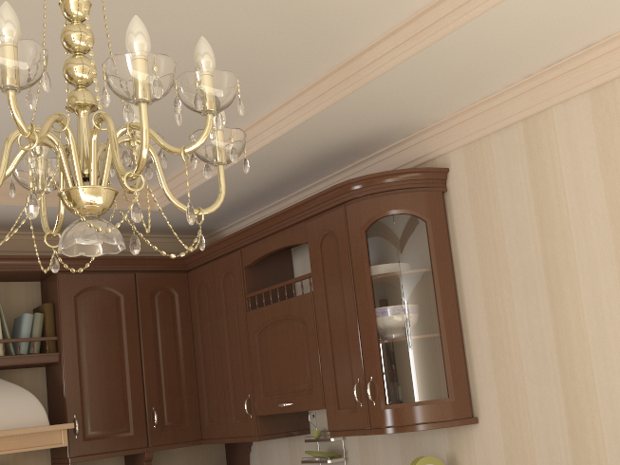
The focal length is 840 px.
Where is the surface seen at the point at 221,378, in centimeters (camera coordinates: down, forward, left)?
(75, 435, 45)

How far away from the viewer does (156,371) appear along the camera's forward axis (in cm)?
447

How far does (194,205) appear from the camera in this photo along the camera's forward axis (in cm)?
435

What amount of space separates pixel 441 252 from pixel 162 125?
123cm

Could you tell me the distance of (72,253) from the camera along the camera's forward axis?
1.34 metres

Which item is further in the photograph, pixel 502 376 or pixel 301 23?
pixel 502 376

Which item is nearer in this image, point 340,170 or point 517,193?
point 517,193

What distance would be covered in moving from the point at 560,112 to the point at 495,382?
1.03m

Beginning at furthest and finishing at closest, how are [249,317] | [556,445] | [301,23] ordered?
[249,317] > [556,445] > [301,23]

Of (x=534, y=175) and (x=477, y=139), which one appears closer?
(x=534, y=175)

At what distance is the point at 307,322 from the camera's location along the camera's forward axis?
368cm

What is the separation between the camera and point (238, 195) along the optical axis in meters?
4.25

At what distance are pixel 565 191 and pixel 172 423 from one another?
253cm

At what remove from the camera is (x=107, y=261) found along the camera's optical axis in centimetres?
445

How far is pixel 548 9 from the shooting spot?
246 cm

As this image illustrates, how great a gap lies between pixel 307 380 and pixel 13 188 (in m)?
2.35

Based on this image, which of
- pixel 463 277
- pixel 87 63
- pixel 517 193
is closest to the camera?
pixel 87 63

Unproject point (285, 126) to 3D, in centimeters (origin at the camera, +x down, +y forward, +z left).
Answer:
(-41, 334, 10)

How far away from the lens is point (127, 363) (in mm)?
4400

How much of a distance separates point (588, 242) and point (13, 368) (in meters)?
2.96

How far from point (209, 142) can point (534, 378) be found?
1953 millimetres

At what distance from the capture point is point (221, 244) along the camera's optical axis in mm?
4325

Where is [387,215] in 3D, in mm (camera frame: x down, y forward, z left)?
(-66, 3350, -311)
